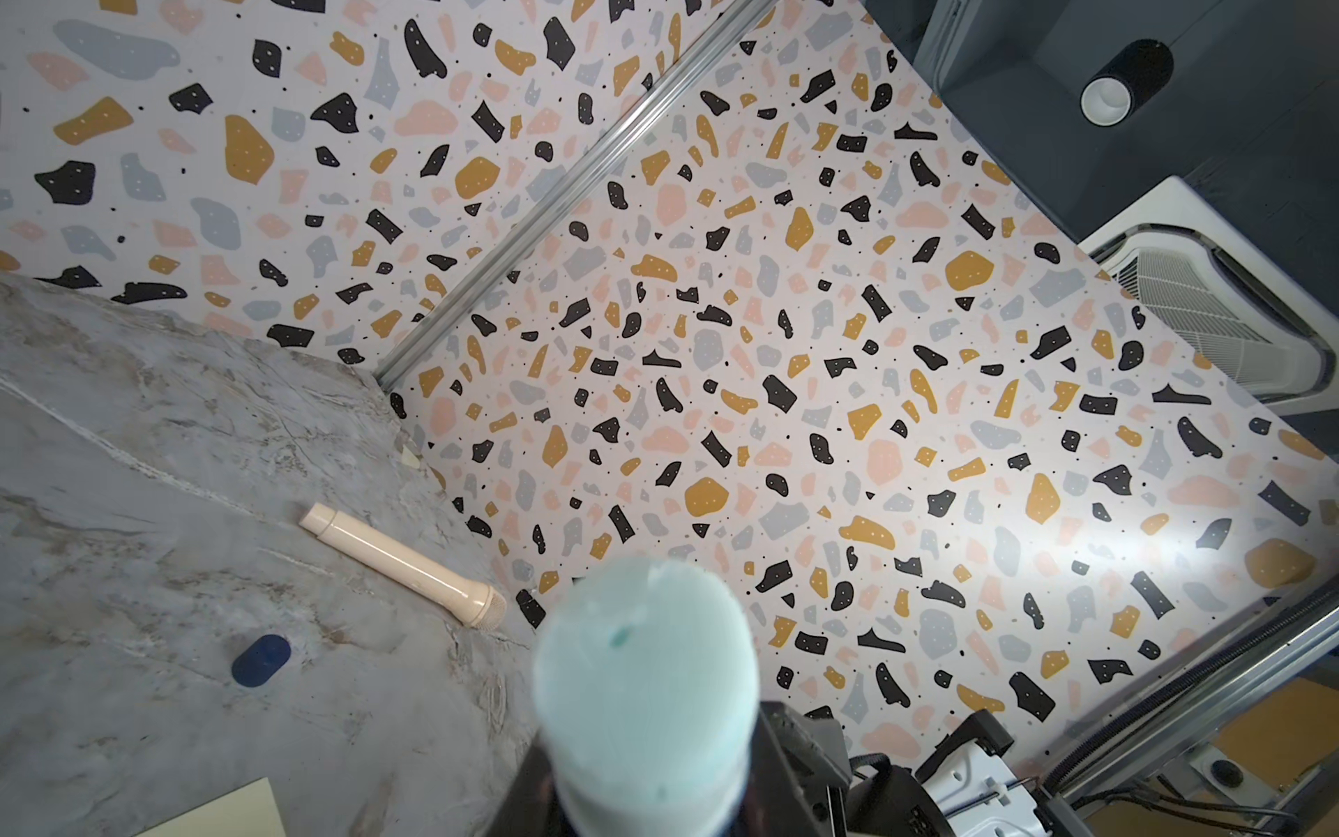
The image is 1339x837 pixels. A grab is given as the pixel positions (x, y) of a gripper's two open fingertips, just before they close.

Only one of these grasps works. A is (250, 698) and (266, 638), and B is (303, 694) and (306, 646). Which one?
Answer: A

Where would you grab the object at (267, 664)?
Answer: [[228, 644], [284, 688]]

